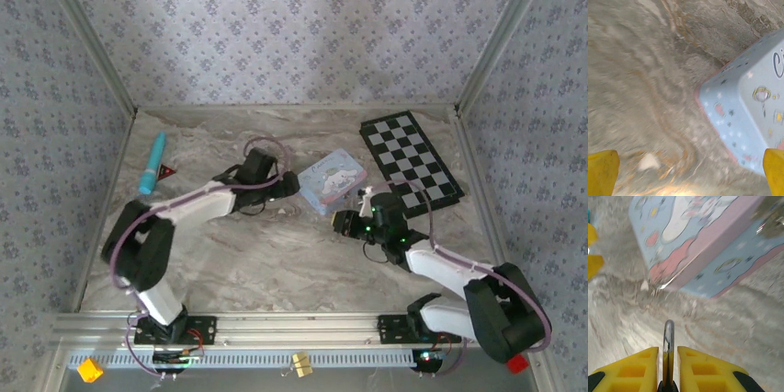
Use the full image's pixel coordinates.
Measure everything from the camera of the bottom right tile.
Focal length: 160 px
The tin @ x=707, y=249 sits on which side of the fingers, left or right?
right
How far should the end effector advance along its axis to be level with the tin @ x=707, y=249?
3 cm
